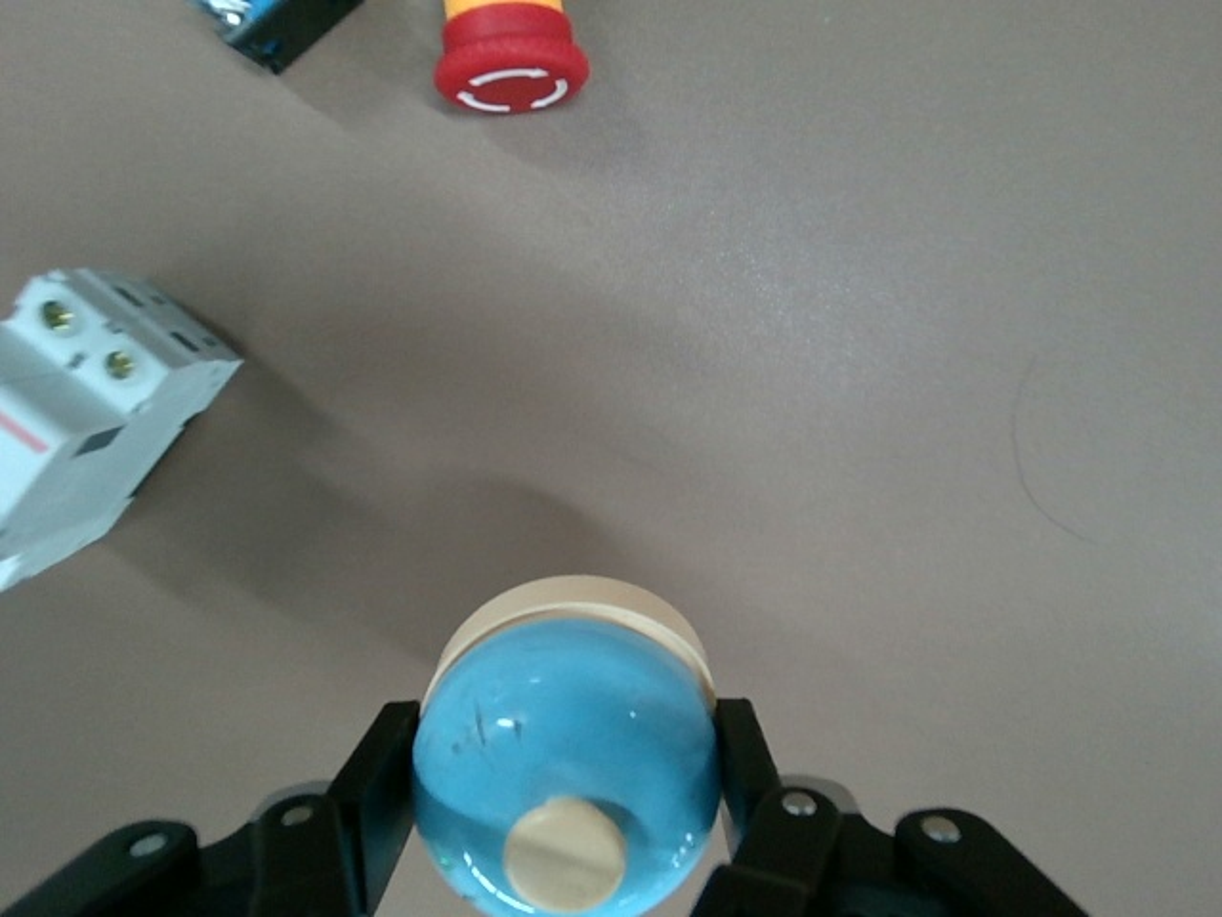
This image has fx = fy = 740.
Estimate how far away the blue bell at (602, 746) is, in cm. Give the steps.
Actual size ≈ 5.4 cm
Opposite edges: (413, 746), (716, 746)
Size in pixels = 716 - 413 = 303 px
Distance from the camera = focal length * actual size / size in pixels = 740 * 5.4 / 303 = 13.2 cm
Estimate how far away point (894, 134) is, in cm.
20.5
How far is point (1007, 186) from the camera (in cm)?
20.9
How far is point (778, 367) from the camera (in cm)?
21.9
